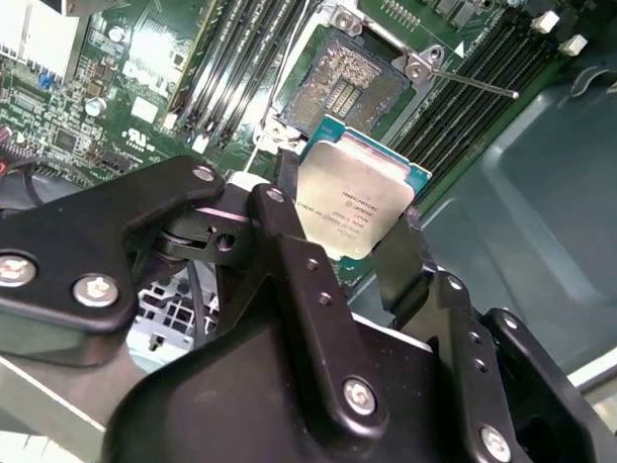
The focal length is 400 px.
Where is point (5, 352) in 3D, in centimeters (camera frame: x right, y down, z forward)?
(-4.3, 1.7, 5.7)

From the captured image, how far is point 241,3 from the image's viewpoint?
198 mm

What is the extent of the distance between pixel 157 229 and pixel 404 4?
6.96 inches

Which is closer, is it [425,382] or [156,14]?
[425,382]

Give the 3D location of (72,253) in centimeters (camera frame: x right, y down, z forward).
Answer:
(-3.8, 0.4, 6.5)

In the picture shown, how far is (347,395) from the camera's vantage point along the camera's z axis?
0.199 feet

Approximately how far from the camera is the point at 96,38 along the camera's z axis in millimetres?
212

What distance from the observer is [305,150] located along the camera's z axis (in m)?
0.139

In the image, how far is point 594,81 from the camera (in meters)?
0.194

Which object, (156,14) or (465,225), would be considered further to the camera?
(465,225)

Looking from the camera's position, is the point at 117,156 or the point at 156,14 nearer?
the point at 156,14

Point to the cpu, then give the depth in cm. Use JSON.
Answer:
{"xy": [361, 199], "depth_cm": 14.6}

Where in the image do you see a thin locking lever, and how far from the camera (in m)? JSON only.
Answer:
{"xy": [475, 83], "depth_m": 0.174}

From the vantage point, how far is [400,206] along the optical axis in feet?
0.484

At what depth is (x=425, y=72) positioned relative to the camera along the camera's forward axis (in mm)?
211

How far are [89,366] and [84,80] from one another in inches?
8.55

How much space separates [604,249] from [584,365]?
0.050m

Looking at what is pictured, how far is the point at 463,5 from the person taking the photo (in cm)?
19.1

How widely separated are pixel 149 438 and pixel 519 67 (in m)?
0.237
